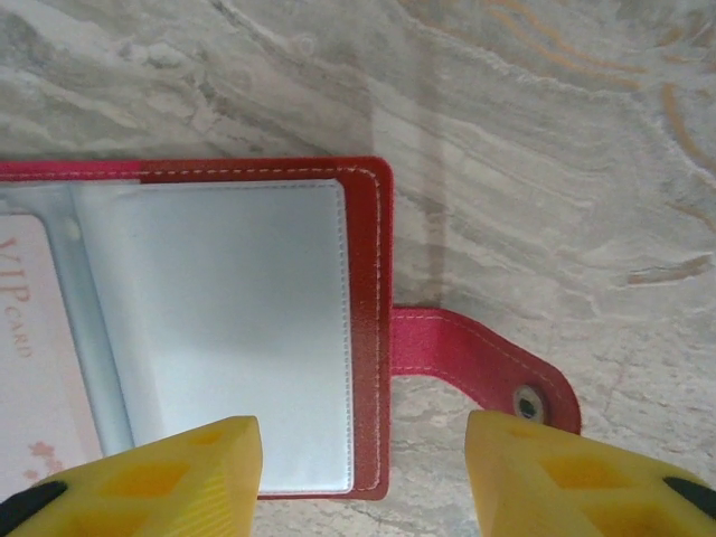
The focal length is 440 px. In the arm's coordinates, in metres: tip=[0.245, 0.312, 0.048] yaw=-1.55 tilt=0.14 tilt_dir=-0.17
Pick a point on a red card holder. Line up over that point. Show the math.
Red card holder: pixel (396, 340)
Spot straight below the gripper: (360, 367)
Offset right in the image ≈ 0.010 m
Offset up in the image ≈ 0.006 m
Image right, in the arm's axes = (cos(yaw), sin(yaw)) = (cos(-1.55), sin(-1.55)) = (0.021, -1.000)
Image up, in the arm's axes = (-sin(yaw), cos(yaw)) = (1.000, 0.021)
Move = offset right · image right + offset up · image up = 0.010 · (0.021, -1.000) + 0.006 · (1.000, 0.021) = (0.006, -0.010) m
Target = tip + move = (0.245, 0.312) + (0.006, -0.010) = (0.251, 0.302) m
Distance to move = √(0.006² + (-0.010)²) = 0.012 m
Lined up already (within 0.02 m)? 0.012 < 0.02, so yes
